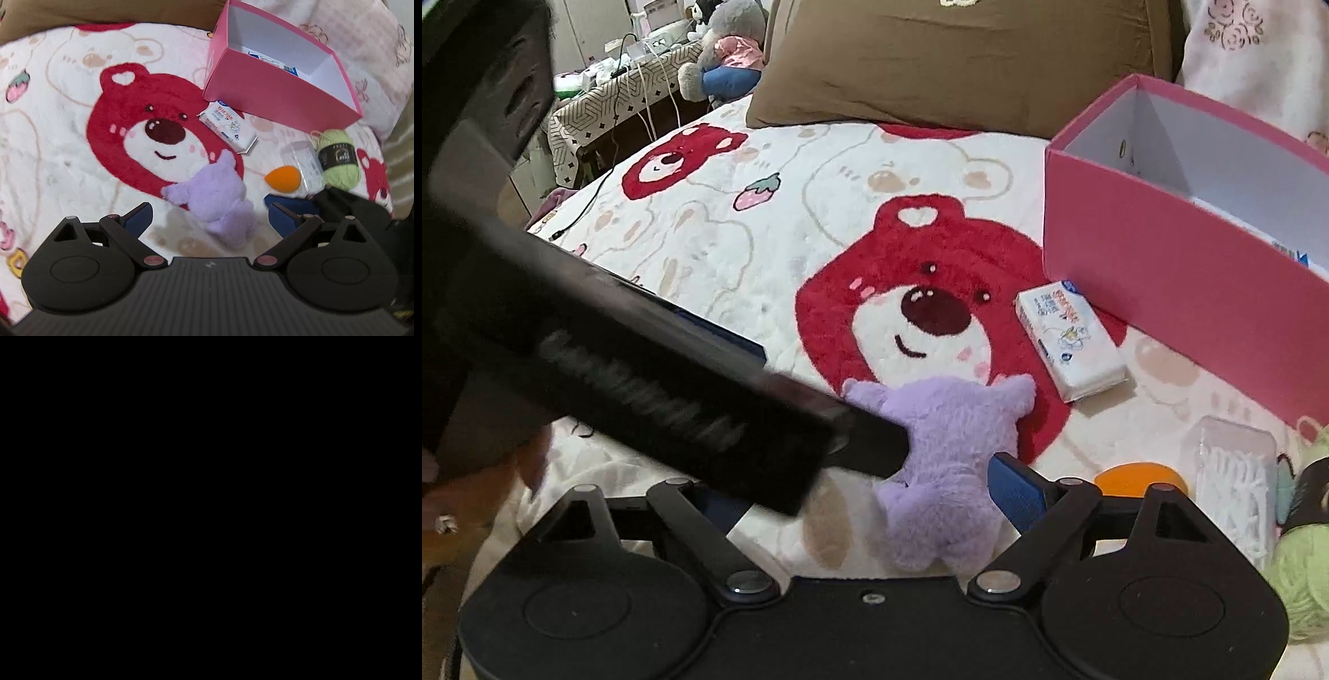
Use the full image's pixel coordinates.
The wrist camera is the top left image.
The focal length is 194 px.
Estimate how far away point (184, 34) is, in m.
0.339
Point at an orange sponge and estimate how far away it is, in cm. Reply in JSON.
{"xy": [283, 178], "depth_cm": 25.4}
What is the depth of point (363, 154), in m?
0.397
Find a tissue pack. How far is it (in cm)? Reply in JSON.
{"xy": [230, 126], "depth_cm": 26.8}
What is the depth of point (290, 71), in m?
0.363
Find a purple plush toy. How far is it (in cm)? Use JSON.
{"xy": [220, 201], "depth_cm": 20.0}
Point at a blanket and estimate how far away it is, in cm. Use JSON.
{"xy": [64, 129], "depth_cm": 20.3}
